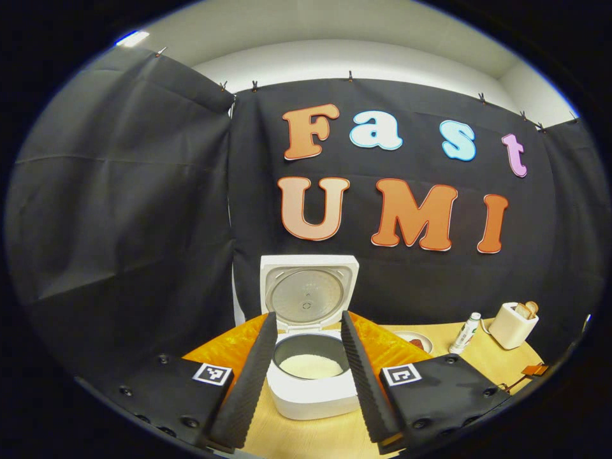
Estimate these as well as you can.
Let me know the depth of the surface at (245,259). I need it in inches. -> About 39.1 in
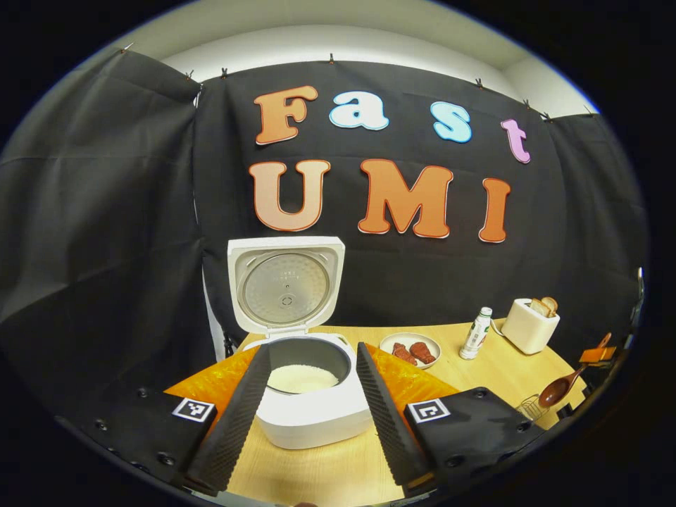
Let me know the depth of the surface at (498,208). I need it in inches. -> About 29.1 in
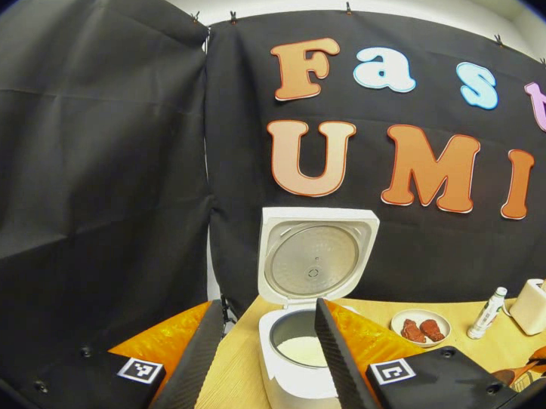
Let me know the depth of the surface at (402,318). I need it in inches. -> About 24.0 in
